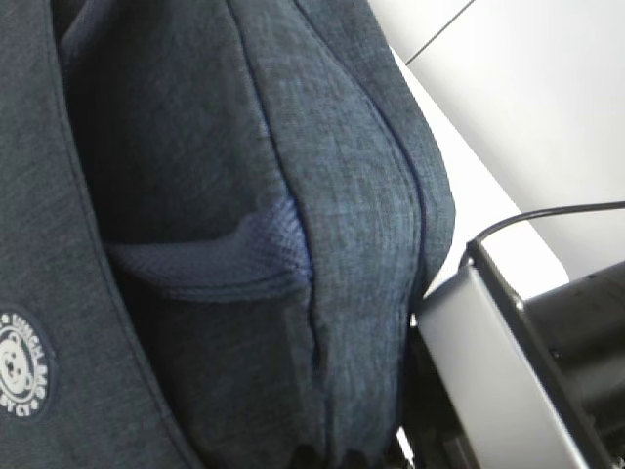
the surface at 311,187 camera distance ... 12 cm
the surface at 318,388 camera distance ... 12 cm
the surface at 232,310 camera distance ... 13 cm
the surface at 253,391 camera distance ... 13 cm
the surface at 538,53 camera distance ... 58 cm
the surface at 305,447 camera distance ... 12 cm
